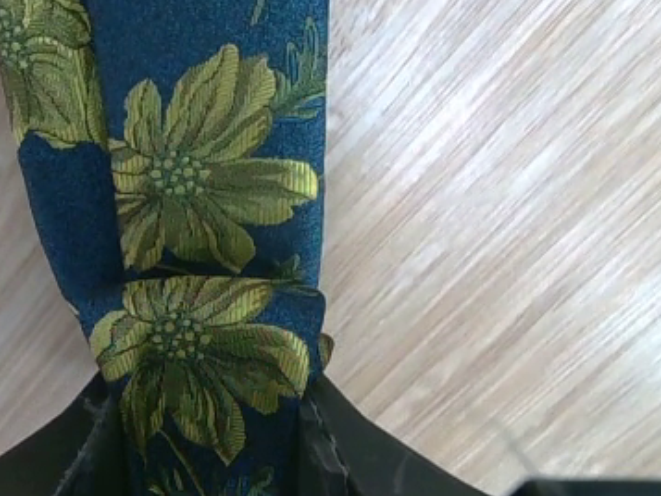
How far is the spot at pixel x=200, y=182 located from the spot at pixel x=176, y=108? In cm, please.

Roughly 1.3 centimetres.

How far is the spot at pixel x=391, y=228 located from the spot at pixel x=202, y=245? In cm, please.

Roughly 4.0 centimetres.

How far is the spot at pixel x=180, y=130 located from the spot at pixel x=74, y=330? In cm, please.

Roughly 5.2 centimetres.

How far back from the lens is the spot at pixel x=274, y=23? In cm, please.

Roughly 11.1 centimetres.

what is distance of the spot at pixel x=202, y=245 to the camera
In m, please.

Roughly 0.121 metres.

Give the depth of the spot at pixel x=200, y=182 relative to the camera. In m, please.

Roughly 0.117 metres.

